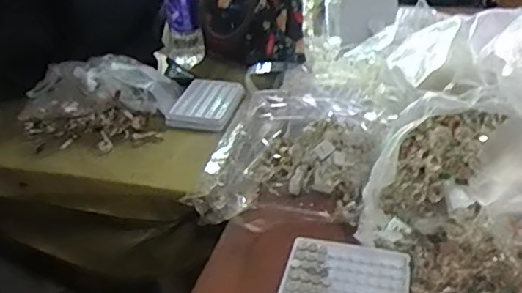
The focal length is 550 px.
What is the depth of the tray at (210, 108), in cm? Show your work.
Endpoints: (165, 123), (244, 87)
Actual span ≈ 14.3 cm
Span in the image = √((244 − 165)² + (123 − 87)²) = 87 px
Depth = focal length × actual span / span in the image = 550 × 14.3 / 87 = 90.4 cm
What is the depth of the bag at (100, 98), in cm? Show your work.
Endpoints: (17, 118), (183, 90)
Actual span ≈ 27.0 cm
Span in the image = √((183 − 17)² + (118 − 90)²) = 168 px
Depth = focal length × actual span / span in the image = 550 × 27.0 / 168 = 88.4 cm
